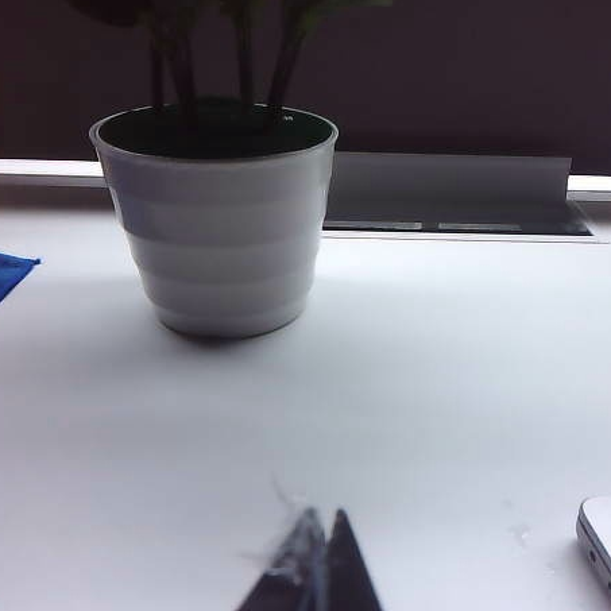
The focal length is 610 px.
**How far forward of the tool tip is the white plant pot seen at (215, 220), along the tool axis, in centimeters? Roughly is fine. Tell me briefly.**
Around 28cm to go.

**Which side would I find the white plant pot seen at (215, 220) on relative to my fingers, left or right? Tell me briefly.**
The white plant pot seen at (215, 220)? left.

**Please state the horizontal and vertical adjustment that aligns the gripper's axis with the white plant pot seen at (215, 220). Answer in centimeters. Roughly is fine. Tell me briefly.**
Go 10cm left and 7cm down.

